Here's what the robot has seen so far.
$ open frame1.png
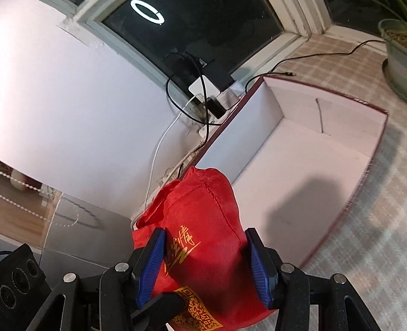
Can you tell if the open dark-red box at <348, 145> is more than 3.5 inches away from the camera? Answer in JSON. {"answer": true}
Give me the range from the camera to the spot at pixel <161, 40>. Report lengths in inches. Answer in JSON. {"answer_in": 12.2}
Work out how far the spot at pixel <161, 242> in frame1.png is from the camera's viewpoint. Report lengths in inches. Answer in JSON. {"answer_in": 3.9}
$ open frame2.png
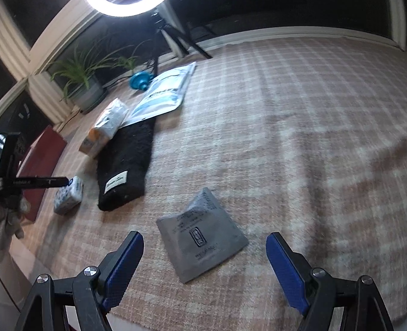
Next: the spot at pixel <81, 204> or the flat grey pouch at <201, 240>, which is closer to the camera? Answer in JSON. {"answer": "flat grey pouch at <201, 240>"}
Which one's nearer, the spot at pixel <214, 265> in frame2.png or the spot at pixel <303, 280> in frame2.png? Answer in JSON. {"answer": "spot at pixel <303, 280> in frame2.png"}
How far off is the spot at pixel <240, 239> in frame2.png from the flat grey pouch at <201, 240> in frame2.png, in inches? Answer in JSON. {"answer_in": 1.4}
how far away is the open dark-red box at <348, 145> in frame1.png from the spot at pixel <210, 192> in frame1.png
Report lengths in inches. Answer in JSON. {"answer_in": 9.0}
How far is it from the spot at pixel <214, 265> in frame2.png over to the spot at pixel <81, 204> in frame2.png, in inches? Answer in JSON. {"answer_in": 10.4}
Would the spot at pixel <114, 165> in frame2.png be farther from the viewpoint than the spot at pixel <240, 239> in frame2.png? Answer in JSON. {"answer": true}
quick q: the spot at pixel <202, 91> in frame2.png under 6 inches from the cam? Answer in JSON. {"answer": false}
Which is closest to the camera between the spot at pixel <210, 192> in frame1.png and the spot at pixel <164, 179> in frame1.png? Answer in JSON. {"answer": "spot at pixel <210, 192> in frame1.png"}
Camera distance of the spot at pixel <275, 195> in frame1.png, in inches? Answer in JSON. {"answer_in": 10.0}
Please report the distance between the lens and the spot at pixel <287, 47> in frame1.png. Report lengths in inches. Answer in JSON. {"answer_in": 15.2}
